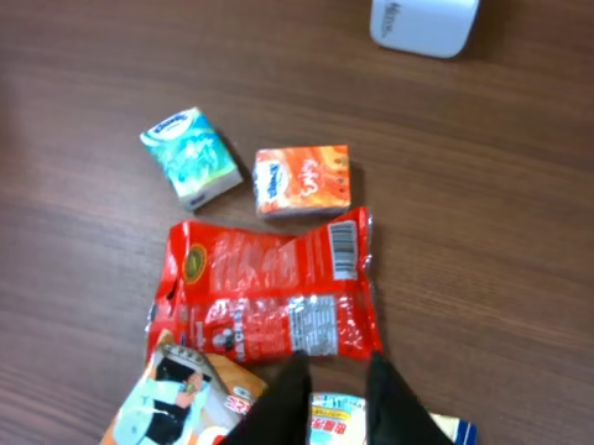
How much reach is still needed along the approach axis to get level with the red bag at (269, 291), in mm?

Approx. 160 mm.

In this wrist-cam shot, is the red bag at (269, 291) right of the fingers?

No.

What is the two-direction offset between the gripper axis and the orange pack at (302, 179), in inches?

1.1 in left / 1.1 in down.

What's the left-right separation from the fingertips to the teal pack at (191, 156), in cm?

11.8 cm left.

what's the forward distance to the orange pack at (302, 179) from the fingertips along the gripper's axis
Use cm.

Approx. 22.1 cm.

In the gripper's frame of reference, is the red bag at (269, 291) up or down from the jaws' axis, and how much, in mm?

88 mm down.

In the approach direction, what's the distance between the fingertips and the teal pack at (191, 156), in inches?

Approx. 9.3 in.

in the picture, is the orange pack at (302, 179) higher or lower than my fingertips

Higher.

